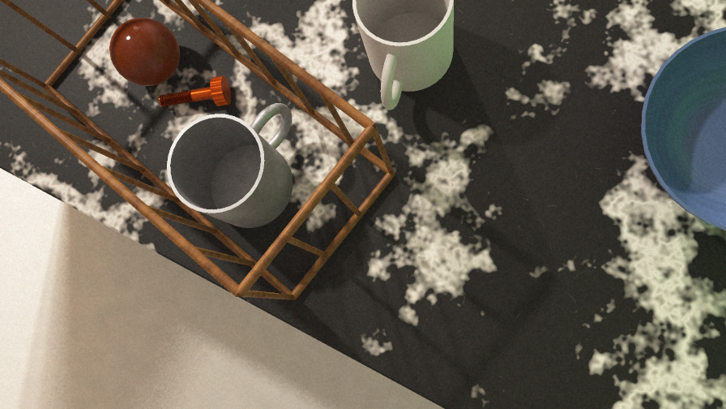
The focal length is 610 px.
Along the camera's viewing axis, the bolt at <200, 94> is sixty-two centimetres out.
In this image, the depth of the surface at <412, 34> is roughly sixty-one centimetres.
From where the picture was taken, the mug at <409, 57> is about fifty-three centimetres away.
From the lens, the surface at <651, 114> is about fifty-four centimetres away.
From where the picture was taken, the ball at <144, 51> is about fifty-nine centimetres away.
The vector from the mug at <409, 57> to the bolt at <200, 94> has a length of twenty-two centimetres.
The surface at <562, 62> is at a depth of fifty-nine centimetres.
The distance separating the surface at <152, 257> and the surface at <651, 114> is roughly one hundred thirty centimetres.
